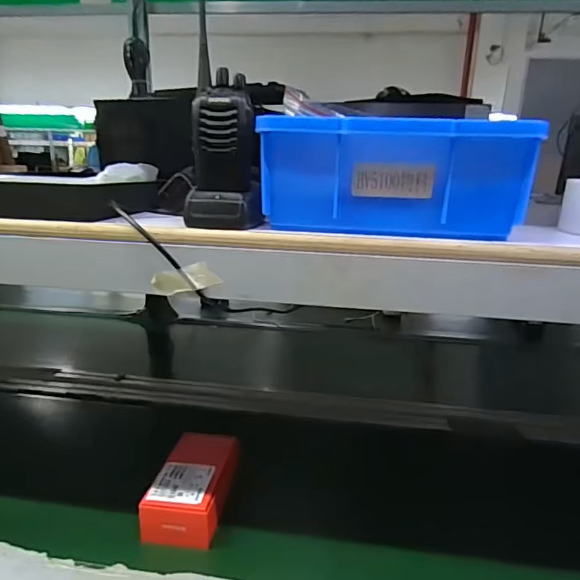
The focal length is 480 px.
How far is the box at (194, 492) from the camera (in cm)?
69.8
